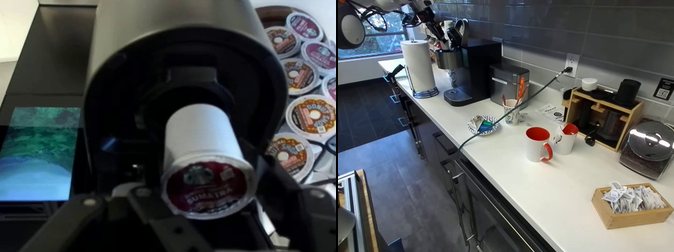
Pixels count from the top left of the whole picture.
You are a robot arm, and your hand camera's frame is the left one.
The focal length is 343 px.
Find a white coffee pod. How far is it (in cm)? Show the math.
Location: (201, 131)
Edges: (207, 104), (207, 219)
Span in the image = 219 - 104 = 115 px
Actual span ≈ 5.8 cm
Depth = focal length · actual span / span in the image = 343 · 5.8 / 115 = 17.3 cm
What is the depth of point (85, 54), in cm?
34.5
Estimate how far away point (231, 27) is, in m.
0.165
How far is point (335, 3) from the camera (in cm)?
46.1
